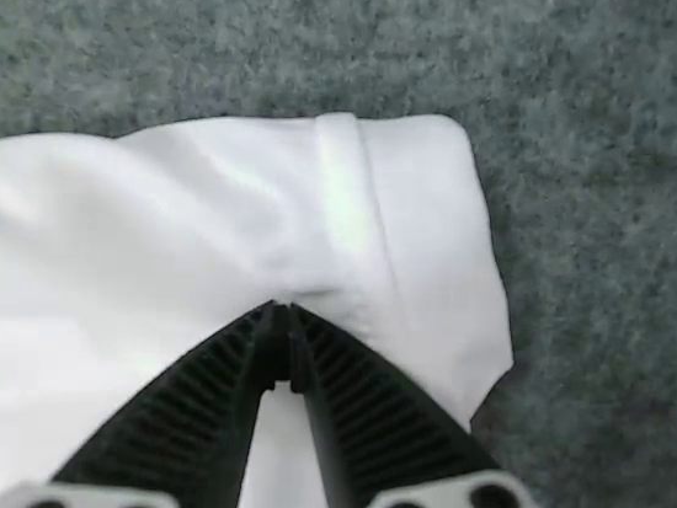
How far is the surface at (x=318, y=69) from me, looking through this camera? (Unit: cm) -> 11 centimetres
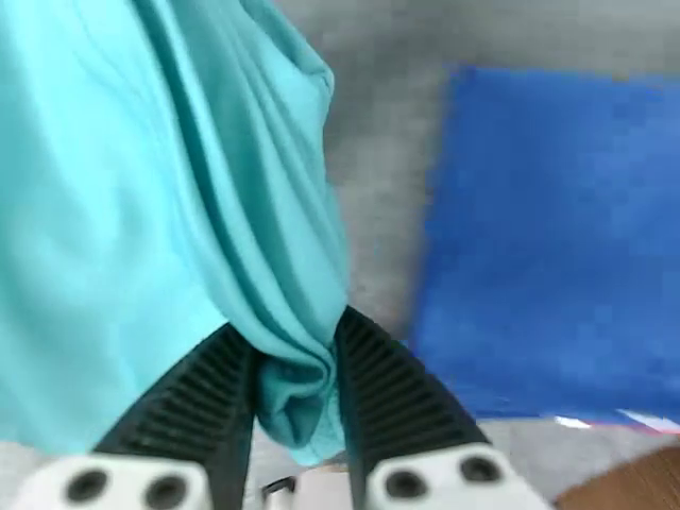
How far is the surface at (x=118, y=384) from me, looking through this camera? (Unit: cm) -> 23 centimetres
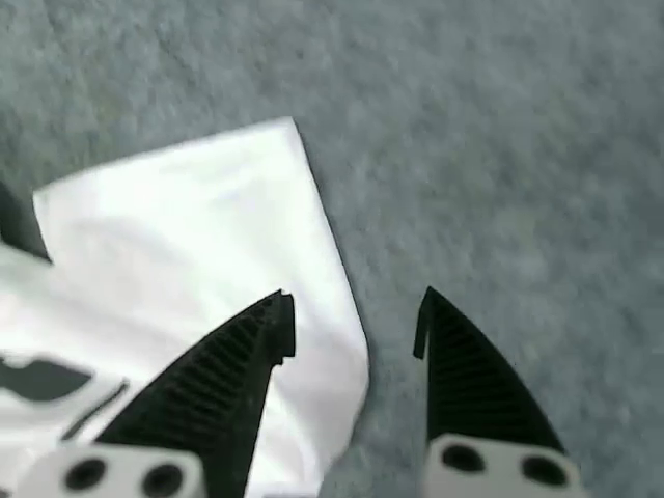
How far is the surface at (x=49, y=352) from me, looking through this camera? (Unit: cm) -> 22 centimetres
